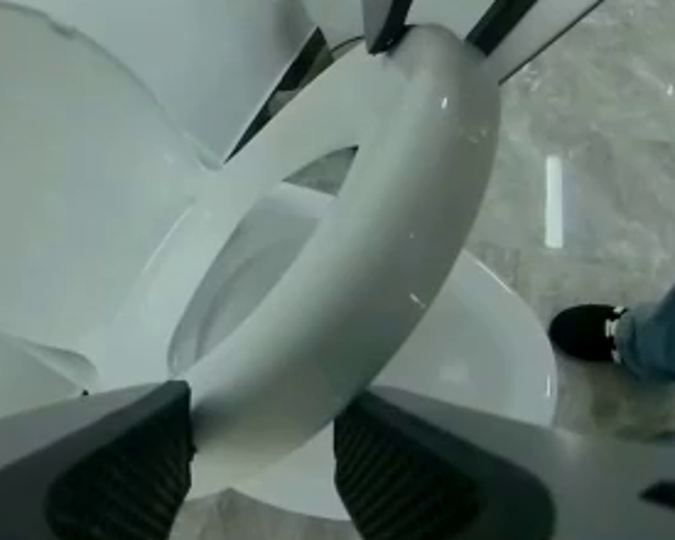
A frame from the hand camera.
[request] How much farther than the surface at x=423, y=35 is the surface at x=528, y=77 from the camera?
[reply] roughly 91.2 cm
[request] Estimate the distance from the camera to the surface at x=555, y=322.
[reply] roughly 70.2 cm
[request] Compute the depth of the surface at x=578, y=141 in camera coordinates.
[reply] roughly 89.7 cm
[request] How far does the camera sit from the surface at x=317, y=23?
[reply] roughly 96.2 cm
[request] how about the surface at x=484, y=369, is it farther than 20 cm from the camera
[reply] yes
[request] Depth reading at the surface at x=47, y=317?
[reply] roughly 35.1 cm
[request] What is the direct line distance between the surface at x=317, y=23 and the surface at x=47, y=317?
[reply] roughly 105.3 cm
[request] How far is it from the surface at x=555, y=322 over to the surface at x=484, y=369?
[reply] roughly 43.9 cm
